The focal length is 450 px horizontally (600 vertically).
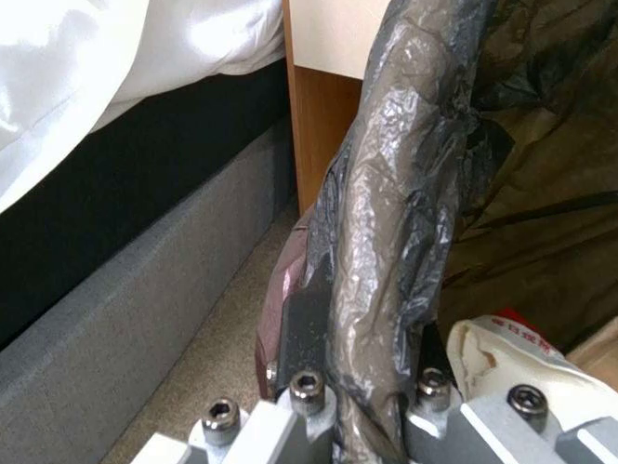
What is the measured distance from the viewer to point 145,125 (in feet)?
1.761

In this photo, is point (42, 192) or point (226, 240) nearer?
point (42, 192)

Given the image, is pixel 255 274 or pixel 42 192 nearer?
pixel 42 192

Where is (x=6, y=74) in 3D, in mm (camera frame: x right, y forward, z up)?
(-239, 360, 93)

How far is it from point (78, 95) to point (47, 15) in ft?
0.172

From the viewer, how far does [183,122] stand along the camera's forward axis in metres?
0.585

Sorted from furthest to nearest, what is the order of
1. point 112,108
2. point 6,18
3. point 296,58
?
1. point 296,58
2. point 112,108
3. point 6,18

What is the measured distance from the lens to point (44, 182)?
1.482ft

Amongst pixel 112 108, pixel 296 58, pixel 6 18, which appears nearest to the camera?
pixel 6 18

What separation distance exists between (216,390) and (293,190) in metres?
0.369

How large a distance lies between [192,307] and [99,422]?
176 millimetres

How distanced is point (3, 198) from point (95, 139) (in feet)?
0.434

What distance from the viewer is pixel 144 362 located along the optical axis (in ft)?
2.013

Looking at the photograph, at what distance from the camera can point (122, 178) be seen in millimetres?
528

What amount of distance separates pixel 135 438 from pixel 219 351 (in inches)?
5.58

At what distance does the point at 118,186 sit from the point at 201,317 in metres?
0.237

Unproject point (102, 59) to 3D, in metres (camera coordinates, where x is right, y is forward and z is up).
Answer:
(-0.182, 0.405, 0.114)

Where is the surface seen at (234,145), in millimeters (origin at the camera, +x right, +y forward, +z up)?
(-111, 688, 97)

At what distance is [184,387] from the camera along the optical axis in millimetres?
639

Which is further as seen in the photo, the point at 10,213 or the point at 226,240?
the point at 226,240

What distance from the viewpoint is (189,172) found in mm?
617

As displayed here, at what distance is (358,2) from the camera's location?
0.591m

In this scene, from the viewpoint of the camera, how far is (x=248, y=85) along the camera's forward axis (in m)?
0.672
